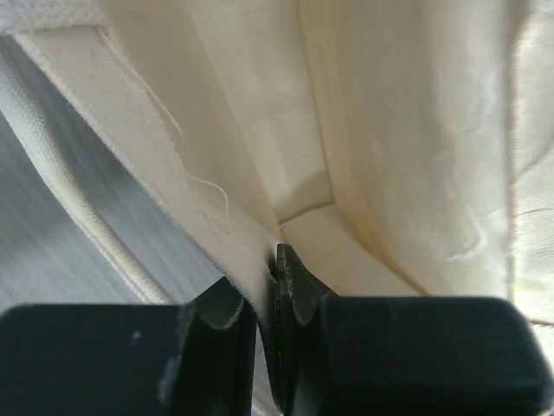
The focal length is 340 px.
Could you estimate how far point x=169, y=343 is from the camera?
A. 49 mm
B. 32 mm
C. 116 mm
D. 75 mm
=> B. 32 mm
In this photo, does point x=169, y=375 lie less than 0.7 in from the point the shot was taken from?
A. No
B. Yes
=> A. No
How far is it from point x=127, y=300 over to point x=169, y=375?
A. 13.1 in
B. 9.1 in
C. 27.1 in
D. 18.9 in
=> A. 13.1 in
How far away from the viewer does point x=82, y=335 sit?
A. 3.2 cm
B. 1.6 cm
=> A. 3.2 cm
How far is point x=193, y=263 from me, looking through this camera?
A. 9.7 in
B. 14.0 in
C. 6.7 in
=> B. 14.0 in
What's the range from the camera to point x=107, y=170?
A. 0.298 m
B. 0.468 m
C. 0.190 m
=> A. 0.298 m
